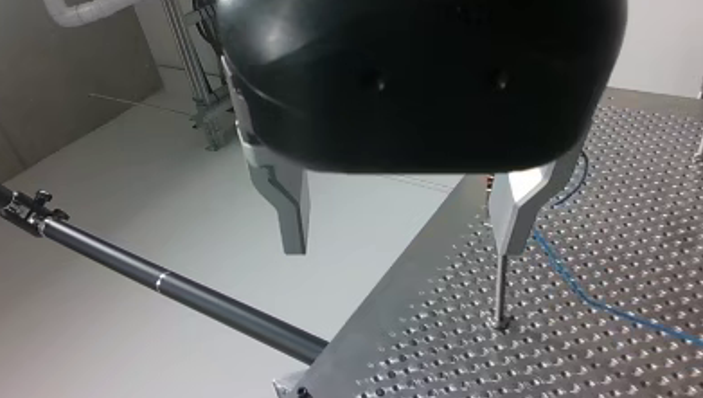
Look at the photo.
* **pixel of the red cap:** No red cap in this image.
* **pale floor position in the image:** column 135, row 186
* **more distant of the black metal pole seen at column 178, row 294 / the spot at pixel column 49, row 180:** spot at pixel column 49, row 180
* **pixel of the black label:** No black label in this image.
